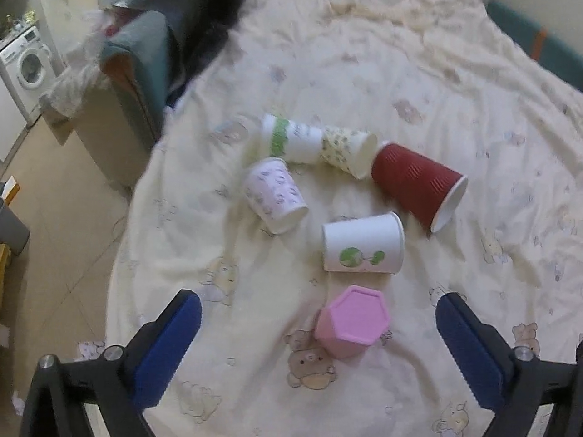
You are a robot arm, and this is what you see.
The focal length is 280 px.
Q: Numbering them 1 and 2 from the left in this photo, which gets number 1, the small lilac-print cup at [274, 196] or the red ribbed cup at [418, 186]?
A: The small lilac-print cup.
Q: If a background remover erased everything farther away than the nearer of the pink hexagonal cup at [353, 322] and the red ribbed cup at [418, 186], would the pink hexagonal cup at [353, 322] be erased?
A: No.
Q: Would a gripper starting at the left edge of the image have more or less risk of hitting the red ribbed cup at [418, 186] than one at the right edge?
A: Less.
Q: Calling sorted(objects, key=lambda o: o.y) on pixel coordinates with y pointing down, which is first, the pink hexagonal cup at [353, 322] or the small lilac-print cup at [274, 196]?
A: The small lilac-print cup.
